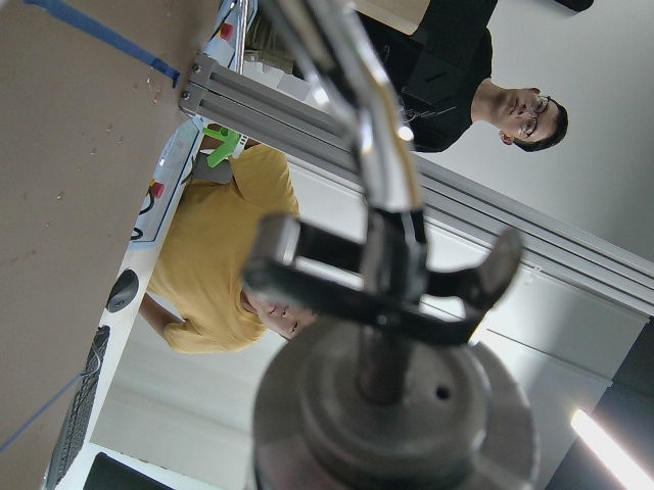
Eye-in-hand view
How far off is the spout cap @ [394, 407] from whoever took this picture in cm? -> Somewhere near 15.2 centimetres.
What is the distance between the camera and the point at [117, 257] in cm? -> About 58.0 centimetres.
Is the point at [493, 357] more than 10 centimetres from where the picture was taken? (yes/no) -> Yes
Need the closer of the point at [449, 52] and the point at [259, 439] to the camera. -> Pretty sure it's the point at [259, 439].
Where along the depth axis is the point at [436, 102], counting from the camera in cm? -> 118.3 centimetres or so.
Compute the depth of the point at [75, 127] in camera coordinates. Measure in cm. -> That's 34.7 centimetres.
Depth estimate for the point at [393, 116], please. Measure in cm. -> Maybe 12.9 centimetres.
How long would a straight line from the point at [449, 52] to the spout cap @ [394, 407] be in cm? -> Around 117.0 centimetres, point to point.
